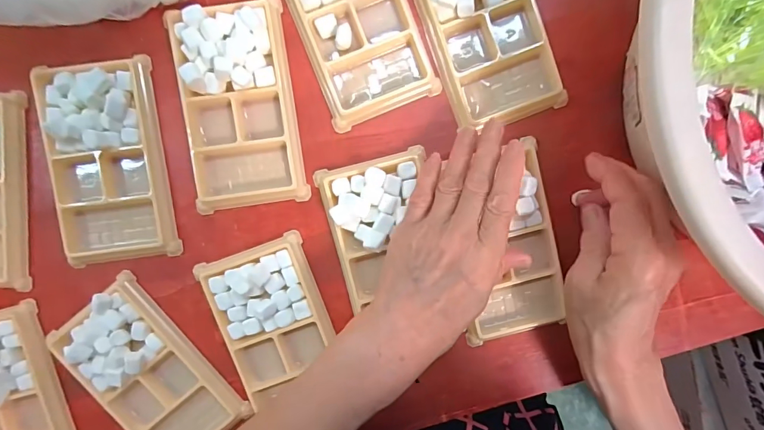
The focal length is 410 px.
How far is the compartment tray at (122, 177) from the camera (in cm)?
27.8
